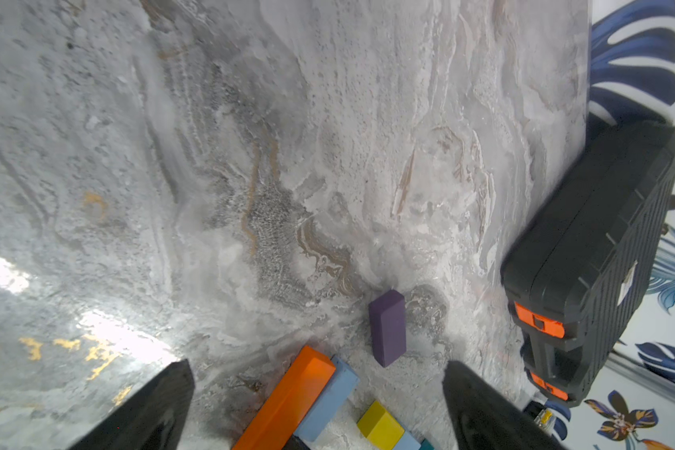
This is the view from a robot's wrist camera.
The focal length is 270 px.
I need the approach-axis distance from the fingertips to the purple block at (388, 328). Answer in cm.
approx. 10.3 centimetres
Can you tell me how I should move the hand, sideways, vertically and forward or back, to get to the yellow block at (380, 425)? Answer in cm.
right by 6.2 centimetres, down by 19.3 centimetres, forward by 8.9 centimetres
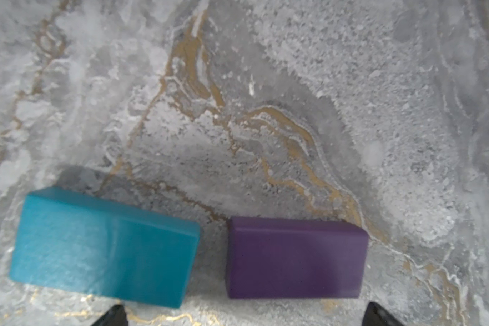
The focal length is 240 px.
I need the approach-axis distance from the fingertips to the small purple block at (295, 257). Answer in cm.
approx. 1.6 centimetres
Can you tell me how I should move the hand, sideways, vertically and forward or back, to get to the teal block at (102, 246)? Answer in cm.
left by 5.3 centimetres, up by 3.0 centimetres, forward by 0.4 centimetres
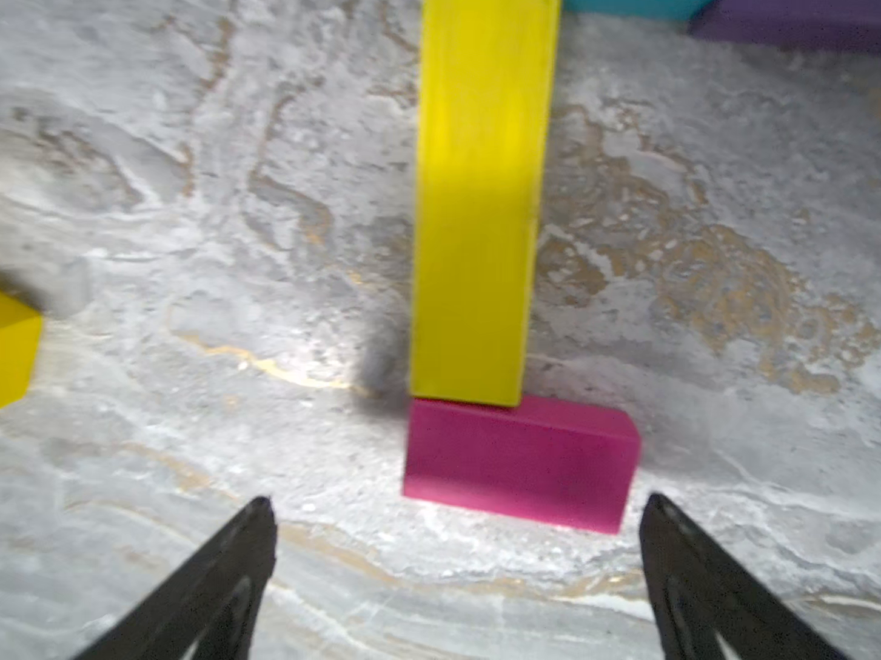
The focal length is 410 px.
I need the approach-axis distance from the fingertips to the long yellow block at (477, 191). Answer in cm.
approx. 3.3 centimetres
